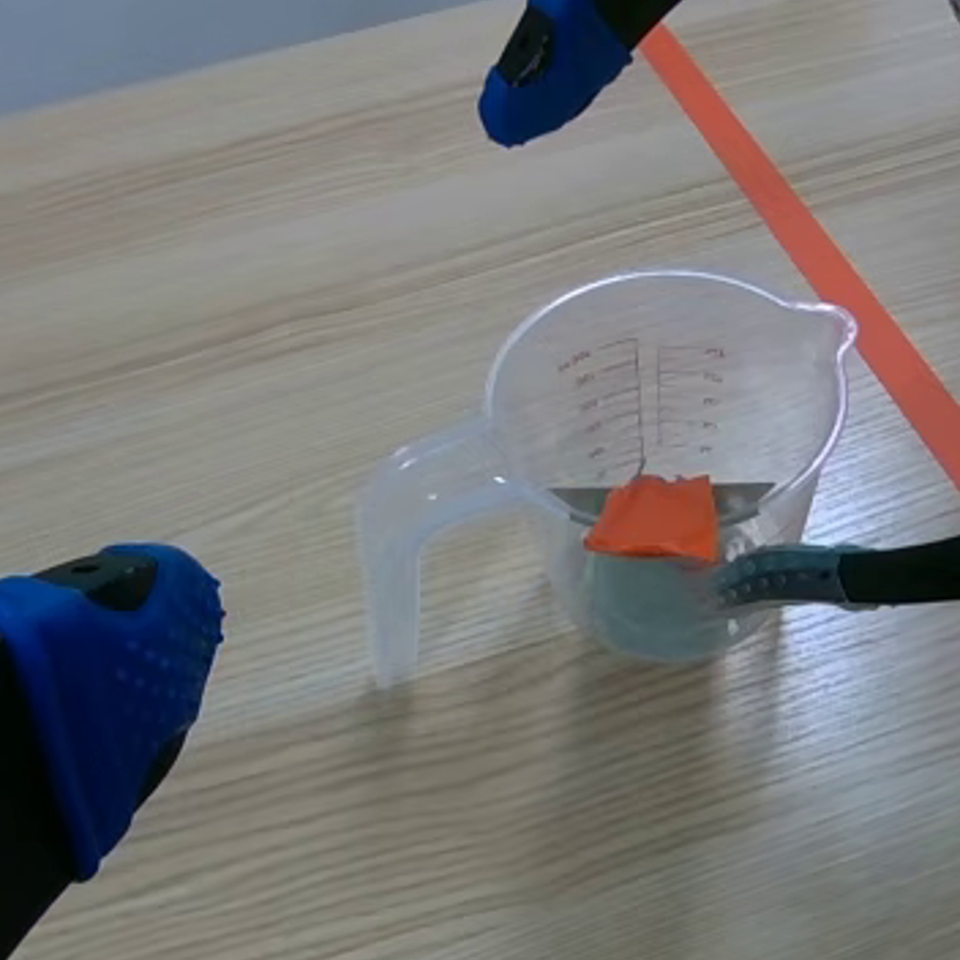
If a zoomed-in crop is centered on the orange tag at pixel column 655, row 516 and I want it on the strip instead, which way do I slide the crop, right or left?
right
If the camera swivels sideways, in which direction, left or right, is the strip lost before it is ever centred?
left
If the image were cropped to keep only x < width / 2, would the orange tag at pixel column 655, row 516 be cut out?
yes
